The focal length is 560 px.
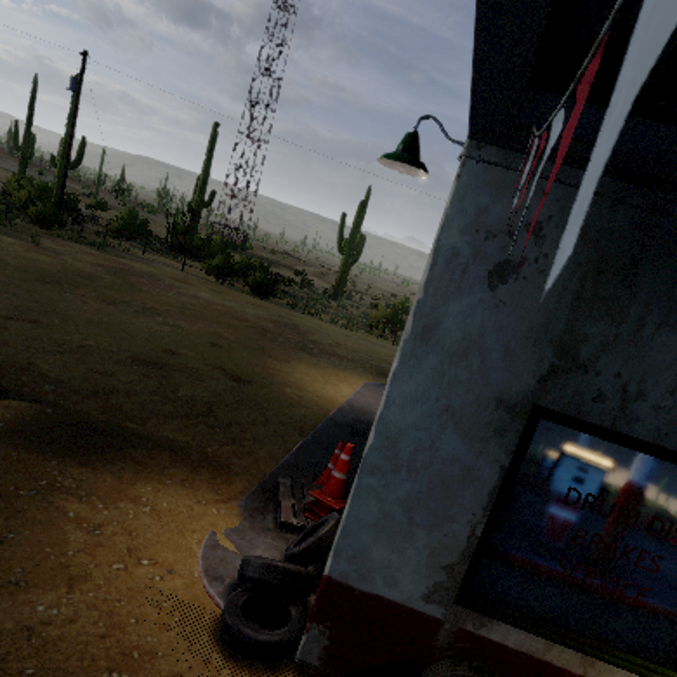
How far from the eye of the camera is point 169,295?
1987 centimetres

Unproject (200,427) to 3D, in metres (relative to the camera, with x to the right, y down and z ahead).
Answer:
(-2.11, 1.40, 8.43)

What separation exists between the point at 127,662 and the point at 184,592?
3.12 ft

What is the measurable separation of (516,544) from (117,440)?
209 inches

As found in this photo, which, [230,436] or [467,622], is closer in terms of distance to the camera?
[467,622]

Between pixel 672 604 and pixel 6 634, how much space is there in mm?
4583

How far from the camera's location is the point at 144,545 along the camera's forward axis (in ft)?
16.7

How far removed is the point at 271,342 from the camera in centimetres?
1689

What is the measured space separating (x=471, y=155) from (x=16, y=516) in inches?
192

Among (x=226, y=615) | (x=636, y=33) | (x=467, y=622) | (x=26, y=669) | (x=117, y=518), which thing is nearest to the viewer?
(x=636, y=33)

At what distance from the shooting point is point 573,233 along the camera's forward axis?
0.52 meters

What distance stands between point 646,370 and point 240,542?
4130 millimetres

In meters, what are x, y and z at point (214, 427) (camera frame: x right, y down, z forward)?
(-1.93, 1.42, 8.60)

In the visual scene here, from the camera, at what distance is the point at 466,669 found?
141 inches

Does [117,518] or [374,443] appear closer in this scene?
[374,443]

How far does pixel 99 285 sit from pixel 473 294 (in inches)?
652

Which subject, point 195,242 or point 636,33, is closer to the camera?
point 636,33

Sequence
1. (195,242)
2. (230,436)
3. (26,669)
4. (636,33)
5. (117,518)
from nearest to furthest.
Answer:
(636,33) → (26,669) → (117,518) → (230,436) → (195,242)

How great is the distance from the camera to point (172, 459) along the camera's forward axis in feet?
22.9

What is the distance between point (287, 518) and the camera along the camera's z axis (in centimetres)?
612

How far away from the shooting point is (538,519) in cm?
378

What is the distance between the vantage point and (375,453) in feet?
12.9

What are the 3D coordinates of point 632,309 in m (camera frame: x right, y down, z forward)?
(1.86, -0.17, 3.52)
